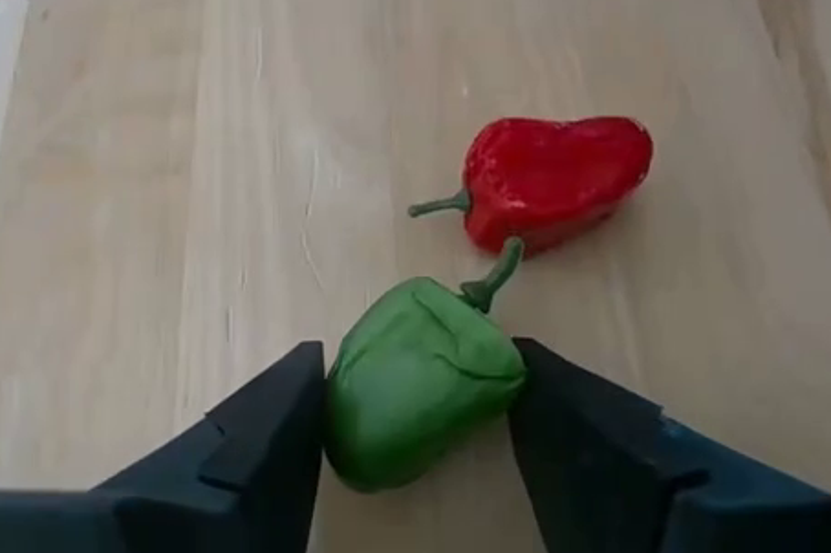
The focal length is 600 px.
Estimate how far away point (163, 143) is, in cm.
13.8
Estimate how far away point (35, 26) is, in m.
0.153
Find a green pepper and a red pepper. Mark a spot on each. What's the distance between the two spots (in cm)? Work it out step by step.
Green pepper: pixel (427, 368), depth ≈ 9.3 cm
Red pepper: pixel (553, 171), depth ≈ 10.9 cm
Gap across the image ≈ 4.2 cm
Depth gap = 10.9 − 9.3 = 1.6 cm
Total distance = √(gap across the image² + depth gap²) = √(4.2² + 1.6²) = 4.5 cm
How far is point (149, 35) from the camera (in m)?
0.150
